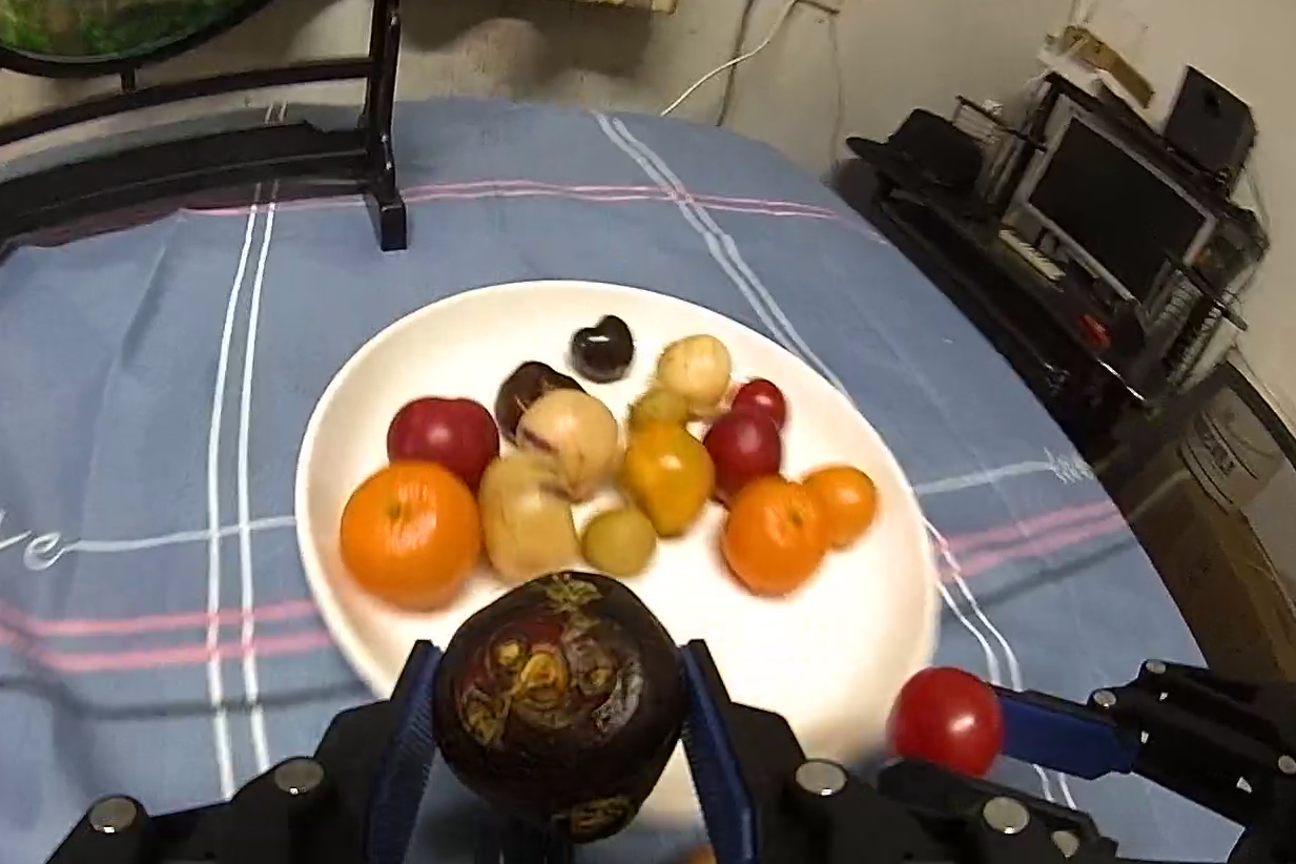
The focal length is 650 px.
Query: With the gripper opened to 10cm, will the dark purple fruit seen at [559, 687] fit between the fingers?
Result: yep
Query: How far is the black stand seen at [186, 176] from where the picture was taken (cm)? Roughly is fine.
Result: about 35cm
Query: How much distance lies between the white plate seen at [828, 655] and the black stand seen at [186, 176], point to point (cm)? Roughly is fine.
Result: about 47cm
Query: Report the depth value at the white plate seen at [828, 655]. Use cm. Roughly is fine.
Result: about 23cm
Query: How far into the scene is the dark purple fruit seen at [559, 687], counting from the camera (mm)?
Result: about 102mm
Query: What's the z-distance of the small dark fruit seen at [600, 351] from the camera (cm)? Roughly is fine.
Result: about 30cm
